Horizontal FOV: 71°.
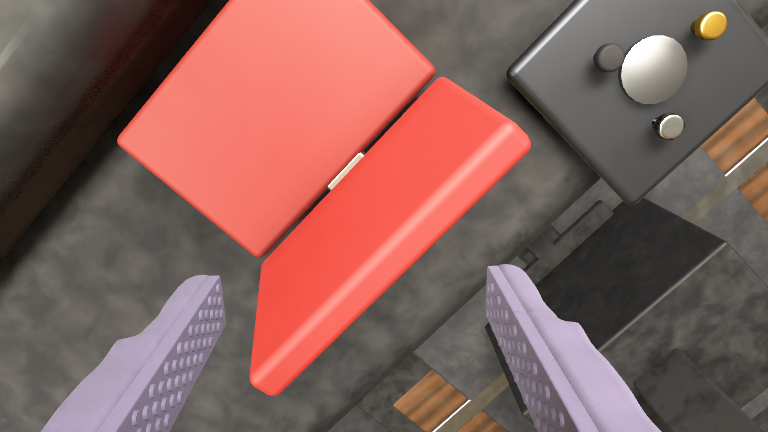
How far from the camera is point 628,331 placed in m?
1.105

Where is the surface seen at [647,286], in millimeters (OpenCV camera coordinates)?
(559, 150, 1135)

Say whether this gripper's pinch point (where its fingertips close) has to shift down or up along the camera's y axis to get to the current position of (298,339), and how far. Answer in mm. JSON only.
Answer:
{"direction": "down", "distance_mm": 62}

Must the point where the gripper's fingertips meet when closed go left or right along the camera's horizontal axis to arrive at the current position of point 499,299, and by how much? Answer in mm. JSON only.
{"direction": "right", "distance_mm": 41}

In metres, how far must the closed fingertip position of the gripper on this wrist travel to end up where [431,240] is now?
0.195

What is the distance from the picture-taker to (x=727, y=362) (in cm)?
113.4

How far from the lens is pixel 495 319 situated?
155 millimetres

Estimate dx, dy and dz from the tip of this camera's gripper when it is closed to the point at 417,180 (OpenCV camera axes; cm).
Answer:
(3.3, -5.0, 21.2)

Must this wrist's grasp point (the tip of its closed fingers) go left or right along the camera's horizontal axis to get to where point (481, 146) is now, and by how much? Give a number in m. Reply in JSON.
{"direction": "right", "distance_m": 0.071}

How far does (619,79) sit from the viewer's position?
1.861 ft

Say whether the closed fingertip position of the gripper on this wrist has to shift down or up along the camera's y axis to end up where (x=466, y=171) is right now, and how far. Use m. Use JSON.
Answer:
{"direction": "up", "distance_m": 0.053}

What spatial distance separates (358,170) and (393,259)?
15.4 cm

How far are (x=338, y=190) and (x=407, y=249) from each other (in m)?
0.160

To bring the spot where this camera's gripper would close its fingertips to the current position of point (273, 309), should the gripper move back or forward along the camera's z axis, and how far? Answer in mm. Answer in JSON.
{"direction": "forward", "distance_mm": 265}

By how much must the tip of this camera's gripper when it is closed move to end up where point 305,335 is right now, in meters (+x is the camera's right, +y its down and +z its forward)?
(-0.046, 0.059, 0.205)

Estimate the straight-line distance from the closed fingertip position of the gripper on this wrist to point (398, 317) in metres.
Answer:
0.525

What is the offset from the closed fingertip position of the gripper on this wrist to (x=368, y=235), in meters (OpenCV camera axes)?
(-0.002, -0.011, 0.216)

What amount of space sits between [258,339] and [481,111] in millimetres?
240

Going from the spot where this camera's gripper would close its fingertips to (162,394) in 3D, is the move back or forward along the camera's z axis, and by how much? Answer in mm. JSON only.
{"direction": "back", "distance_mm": 51}

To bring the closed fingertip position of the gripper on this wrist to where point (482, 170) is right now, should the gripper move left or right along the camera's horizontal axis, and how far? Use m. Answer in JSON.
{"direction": "right", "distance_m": 0.072}
